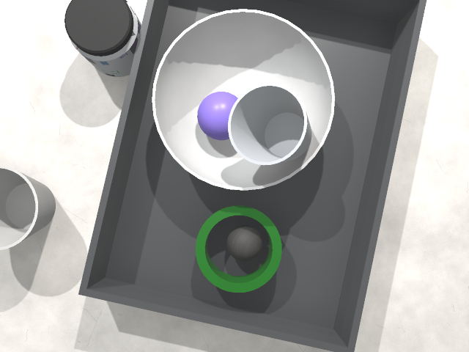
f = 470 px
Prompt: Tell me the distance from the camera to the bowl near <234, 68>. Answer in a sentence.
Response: The z-distance from the camera to the bowl near <234, 68> is 57.5 cm.

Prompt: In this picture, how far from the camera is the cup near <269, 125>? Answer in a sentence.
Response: In this image, the depth of the cup near <269, 125> is roughly 54.4 cm.

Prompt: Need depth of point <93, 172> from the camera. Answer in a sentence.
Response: Point <93, 172> lies at roughly 57.9 cm from the camera.

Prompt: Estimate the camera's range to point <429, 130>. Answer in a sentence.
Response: Point <429, 130> has a depth from the camera of 58.3 cm.

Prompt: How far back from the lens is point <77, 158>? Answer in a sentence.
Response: In this image, the depth of point <77, 158> is roughly 58.0 cm.

